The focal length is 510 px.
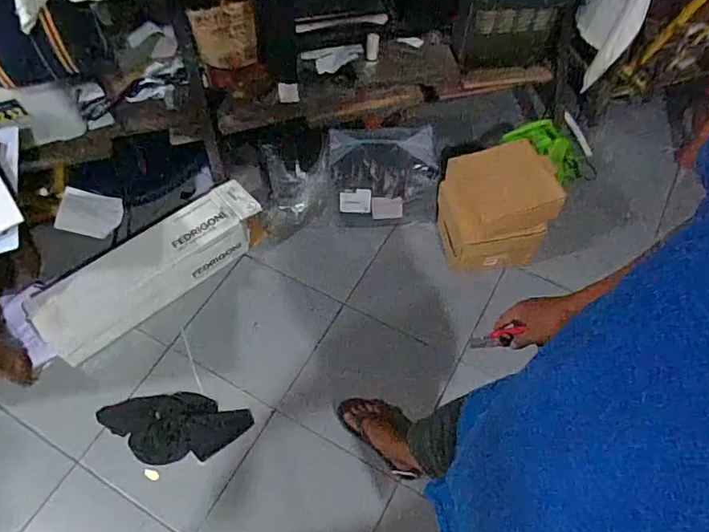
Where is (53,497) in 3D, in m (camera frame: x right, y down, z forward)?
(-0.825, 0.634, 1.334)

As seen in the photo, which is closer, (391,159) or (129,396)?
(129,396)

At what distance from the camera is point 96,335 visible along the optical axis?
5.043 feet

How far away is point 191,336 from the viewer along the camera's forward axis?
1570 mm

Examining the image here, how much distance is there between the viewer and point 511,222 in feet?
4.979

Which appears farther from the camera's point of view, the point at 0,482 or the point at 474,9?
the point at 474,9

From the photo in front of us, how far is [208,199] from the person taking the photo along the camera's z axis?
1.651m

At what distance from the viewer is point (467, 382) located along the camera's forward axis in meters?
1.473

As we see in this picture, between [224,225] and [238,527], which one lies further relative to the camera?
[224,225]

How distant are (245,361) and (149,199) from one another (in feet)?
2.643

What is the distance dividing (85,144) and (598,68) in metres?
1.670

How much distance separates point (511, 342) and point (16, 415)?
4.750 feet

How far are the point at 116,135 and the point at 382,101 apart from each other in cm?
91.7

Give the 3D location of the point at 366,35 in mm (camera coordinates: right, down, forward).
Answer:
(37, -762, 1714)

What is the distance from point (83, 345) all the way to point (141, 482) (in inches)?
18.06

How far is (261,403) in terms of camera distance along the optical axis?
1.494 m

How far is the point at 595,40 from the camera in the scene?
1.687 metres

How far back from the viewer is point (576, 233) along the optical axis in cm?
159.5

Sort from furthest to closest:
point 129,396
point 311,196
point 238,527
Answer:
point 311,196 → point 129,396 → point 238,527

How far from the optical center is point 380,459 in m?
1.352

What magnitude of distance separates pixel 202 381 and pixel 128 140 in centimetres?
89.0

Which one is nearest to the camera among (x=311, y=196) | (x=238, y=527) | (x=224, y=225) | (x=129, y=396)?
(x=238, y=527)

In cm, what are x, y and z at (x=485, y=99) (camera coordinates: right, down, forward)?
(47.7, -60.8, 189.5)
